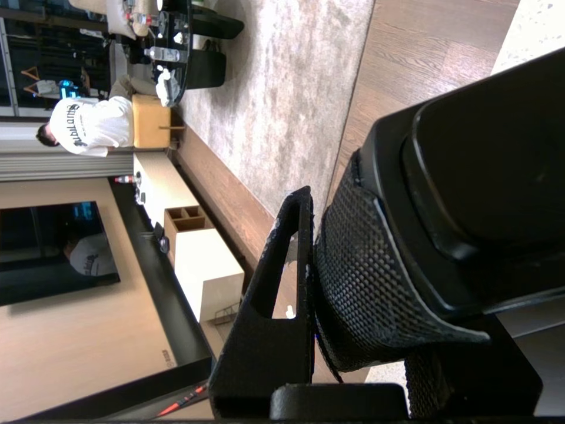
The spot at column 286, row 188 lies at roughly 227.3 centimeters from the camera.
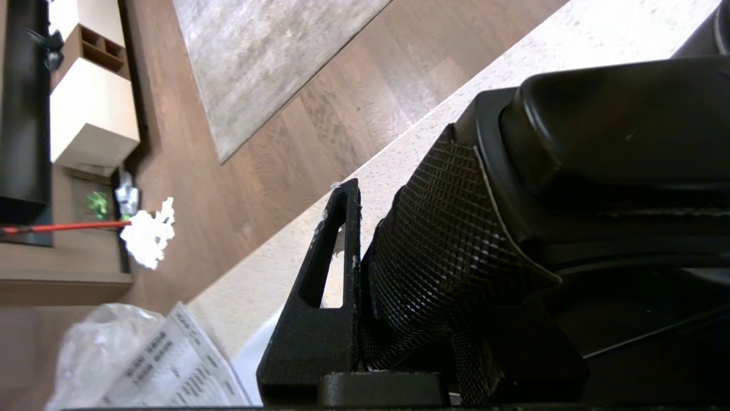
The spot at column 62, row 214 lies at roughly 217.9 centimeters from the camera.
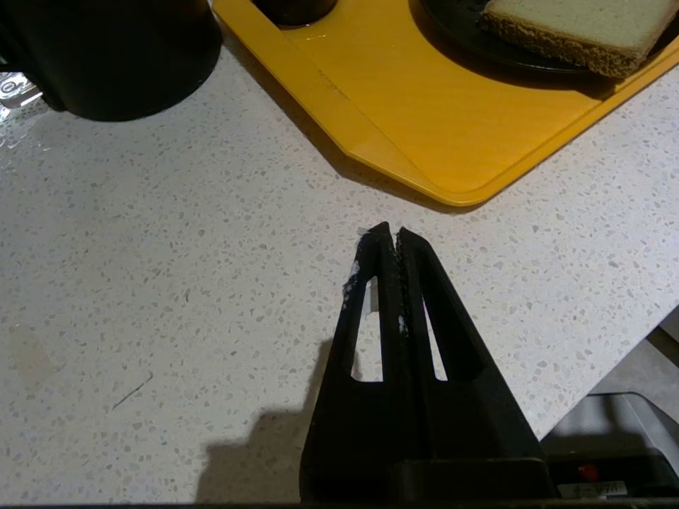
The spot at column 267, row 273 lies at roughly 27.8 centimeters from the camera.
